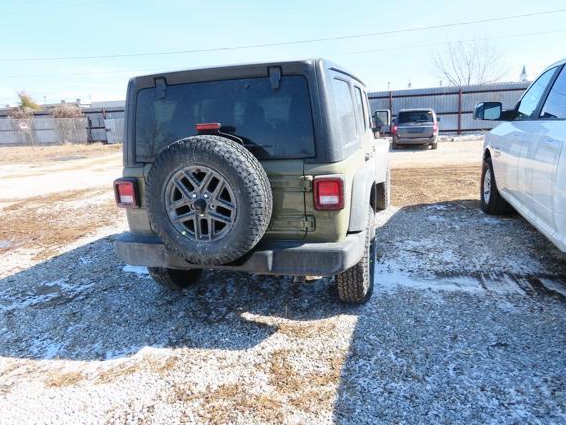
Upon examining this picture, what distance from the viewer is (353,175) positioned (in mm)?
3169

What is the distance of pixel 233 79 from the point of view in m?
3.02

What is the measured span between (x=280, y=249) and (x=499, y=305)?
1941 mm

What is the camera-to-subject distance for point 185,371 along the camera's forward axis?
2815 millimetres

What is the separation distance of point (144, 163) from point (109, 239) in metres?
3.15

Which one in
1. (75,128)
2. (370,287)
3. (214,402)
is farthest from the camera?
(75,128)

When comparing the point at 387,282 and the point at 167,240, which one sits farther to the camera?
the point at 387,282

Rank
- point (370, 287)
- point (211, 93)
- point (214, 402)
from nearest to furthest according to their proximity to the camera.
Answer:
point (214, 402) → point (211, 93) → point (370, 287)

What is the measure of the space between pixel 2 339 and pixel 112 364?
1.24m

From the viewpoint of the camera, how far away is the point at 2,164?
717 inches

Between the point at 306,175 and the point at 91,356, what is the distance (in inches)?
84.2

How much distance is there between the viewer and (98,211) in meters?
7.78

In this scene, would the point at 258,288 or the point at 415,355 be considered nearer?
the point at 415,355

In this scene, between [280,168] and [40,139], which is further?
[40,139]

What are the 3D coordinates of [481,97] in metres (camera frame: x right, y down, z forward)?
(10.07, -5.83, 20.63)

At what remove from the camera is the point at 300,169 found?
2868mm

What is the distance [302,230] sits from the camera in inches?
117

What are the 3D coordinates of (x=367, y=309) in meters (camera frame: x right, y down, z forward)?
(0.72, 0.82, 3.44)

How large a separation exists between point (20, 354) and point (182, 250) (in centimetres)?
164

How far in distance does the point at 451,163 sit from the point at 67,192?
34.4 ft

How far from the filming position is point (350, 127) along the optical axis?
3438mm

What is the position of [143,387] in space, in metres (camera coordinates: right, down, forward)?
(-0.92, 1.16, 2.68)

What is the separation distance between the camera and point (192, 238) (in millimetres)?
2881
